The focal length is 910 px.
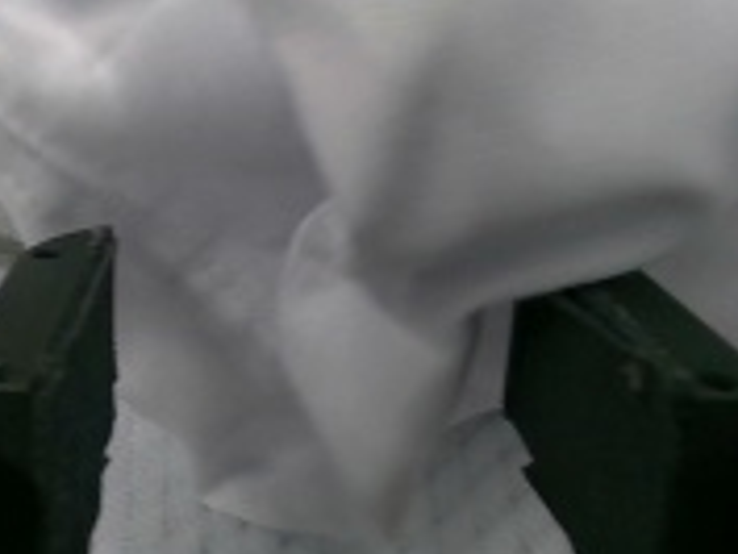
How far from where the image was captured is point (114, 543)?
136mm

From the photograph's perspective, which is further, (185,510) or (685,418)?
(185,510)

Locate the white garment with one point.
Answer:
[423, 85]

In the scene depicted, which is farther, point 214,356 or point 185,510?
point 185,510

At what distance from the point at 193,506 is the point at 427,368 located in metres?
0.059

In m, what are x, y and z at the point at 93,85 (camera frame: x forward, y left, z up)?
(0.093, 0.029, 0.020)

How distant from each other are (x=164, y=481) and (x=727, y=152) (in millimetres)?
92

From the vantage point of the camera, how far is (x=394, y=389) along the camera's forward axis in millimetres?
94

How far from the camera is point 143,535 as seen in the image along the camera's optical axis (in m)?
0.137

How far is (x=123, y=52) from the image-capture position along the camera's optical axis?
9.2 cm

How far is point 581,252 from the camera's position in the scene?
9.1 cm

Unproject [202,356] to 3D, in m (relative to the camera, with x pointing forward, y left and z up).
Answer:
(0.112, 0.021, -0.010)

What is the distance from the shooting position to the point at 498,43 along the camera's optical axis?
80 mm

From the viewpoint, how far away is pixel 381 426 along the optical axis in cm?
9.5

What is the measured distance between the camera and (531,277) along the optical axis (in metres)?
0.093

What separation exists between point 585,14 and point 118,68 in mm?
46

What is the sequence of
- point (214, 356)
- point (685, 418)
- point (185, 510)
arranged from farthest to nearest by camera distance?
1. point (185, 510)
2. point (214, 356)
3. point (685, 418)
